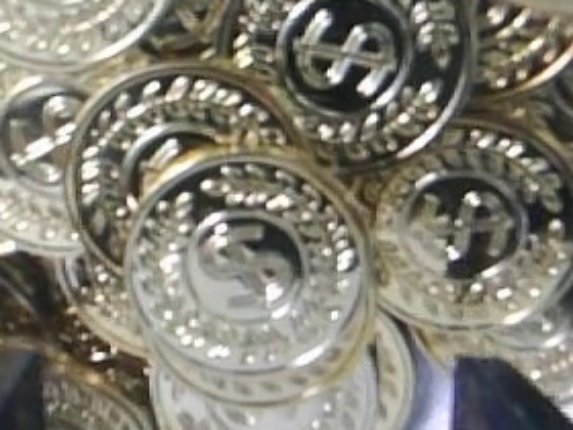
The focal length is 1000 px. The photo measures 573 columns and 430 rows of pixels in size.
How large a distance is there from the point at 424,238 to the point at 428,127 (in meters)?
0.02

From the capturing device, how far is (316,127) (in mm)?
135

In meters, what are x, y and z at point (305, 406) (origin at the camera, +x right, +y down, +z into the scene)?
(0.003, 0.028, 0.150)

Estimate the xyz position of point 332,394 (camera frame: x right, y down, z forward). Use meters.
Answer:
(0.007, 0.026, 0.149)

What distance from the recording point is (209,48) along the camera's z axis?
132 mm

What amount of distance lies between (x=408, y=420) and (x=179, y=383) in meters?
0.04

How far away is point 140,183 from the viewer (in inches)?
5.49

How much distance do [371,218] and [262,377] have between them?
2.8cm

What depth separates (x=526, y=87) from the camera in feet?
0.44

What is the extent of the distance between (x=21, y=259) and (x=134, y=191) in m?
0.02

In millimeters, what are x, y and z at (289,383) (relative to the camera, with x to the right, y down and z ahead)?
(0, 24, 147)

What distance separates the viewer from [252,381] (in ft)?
0.48

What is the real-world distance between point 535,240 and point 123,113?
5.9cm

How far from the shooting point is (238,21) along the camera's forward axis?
0.13 meters

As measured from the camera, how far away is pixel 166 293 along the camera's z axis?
5.59 inches

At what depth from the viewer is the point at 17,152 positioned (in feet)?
0.46

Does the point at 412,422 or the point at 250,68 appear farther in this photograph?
the point at 412,422

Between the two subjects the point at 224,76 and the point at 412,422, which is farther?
the point at 412,422

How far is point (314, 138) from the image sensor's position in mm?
135

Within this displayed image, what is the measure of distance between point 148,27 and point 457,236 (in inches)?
2.05
